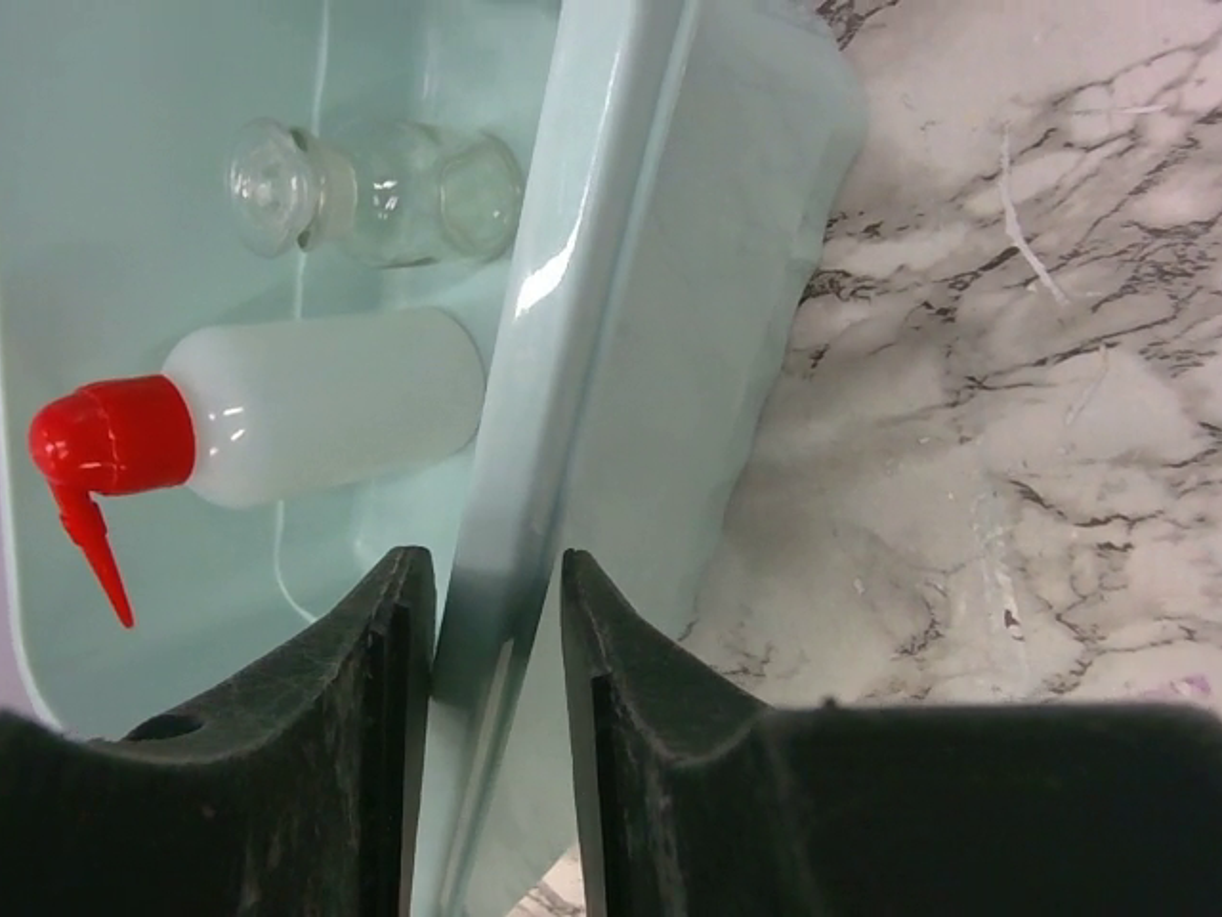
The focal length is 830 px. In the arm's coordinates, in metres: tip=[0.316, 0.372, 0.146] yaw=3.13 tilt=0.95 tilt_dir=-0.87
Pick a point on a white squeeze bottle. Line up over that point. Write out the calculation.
White squeeze bottle: pixel (287, 409)
Where the gripper would land: (631, 521)
Error right in the picture ≈ -0.125 m
Error up in the picture ≈ 0.014 m
Picture right, in the arm's axes = (cos(yaw), sin(yaw)) = (cos(3.13), sin(3.13)) = (-1.000, 0.012)
Picture up, in the arm's axes = (-sin(yaw), cos(yaw)) = (-0.012, -1.000)
Move = error right · picture right + error up · picture up = -0.125 · (-1.000, 0.012) + 0.014 · (-0.012, -1.000) = (0.125, -0.015) m
New position = tip + move = (0.316, 0.372) + (0.125, -0.015) = (0.441, 0.357) m
Length of the move = √(0.125² + (-0.015)²) = 0.126 m
Lined up already (within 0.02 m)? 0.126 ≥ 0.02, so no
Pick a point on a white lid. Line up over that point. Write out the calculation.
White lid: pixel (270, 176)
Where the gripper would land: (631, 521)
Error right in the picture ≈ -0.117 m
Error up in the picture ≈ 0.081 m
Picture right, in the arm's axes = (cos(yaw), sin(yaw)) = (cos(3.13), sin(3.13)) = (-1.000, 0.012)
Picture up, in the arm's axes = (-sin(yaw), cos(yaw)) = (-0.012, -1.000)
Move = error right · picture right + error up · picture up = -0.117 · (-1.000, 0.012) + 0.081 · (-0.012, -1.000) = (0.116, -0.082) m
New position = tip + move = (0.316, 0.372) + (0.116, -0.082) = (0.432, 0.290) m
Length of the move = √(0.116² + (-0.082)²) = 0.142 m
Lined up already (within 0.02 m)? 0.142 ≥ 0.02, so no
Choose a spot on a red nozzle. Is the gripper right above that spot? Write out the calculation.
Red nozzle: pixel (113, 434)
Where the gripper would land: (631, 521)
Error right in the picture ≈ -0.134 m
Error up in the picture ≈ 0.011 m
Picture right, in the arm's axes = (cos(yaw), sin(yaw)) = (cos(3.13), sin(3.13)) = (-1.000, 0.012)
Picture up, in the arm's axes = (-sin(yaw), cos(yaw)) = (-0.012, -1.000)
Move = error right · picture right + error up · picture up = -0.134 · (-1.000, 0.012) + 0.011 · (-0.012, -1.000) = (0.134, -0.013) m
New position = tip + move = (0.316, 0.372) + (0.134, -0.013) = (0.450, 0.359) m
Length of the move = √(0.134² + (-0.013)²) = 0.135 m
Lined up (within 0.02 m)? 0.135 ≥ 0.02, so no
